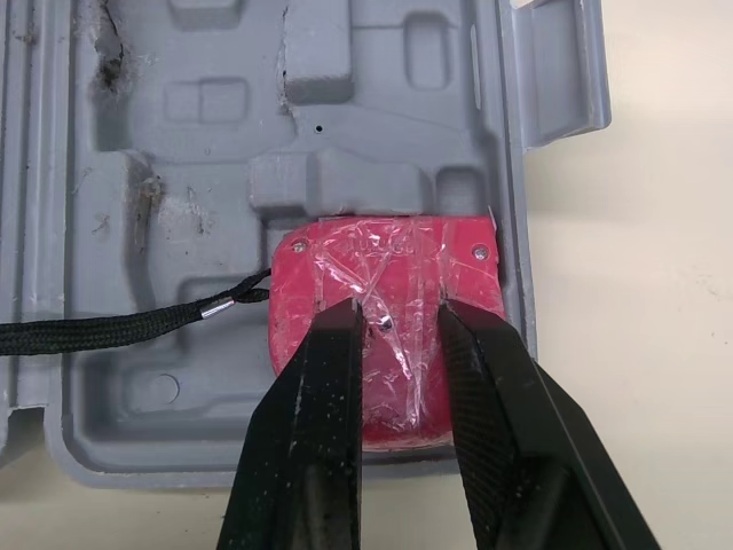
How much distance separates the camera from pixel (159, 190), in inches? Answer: 4.9 inches.
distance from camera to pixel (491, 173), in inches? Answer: 4.9 inches.
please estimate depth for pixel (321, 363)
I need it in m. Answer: 0.071 meters.
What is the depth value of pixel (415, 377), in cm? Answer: 9.9 centimeters.
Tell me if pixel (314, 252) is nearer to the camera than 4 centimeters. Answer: No.
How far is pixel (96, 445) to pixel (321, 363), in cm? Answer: 7.6 centimeters.
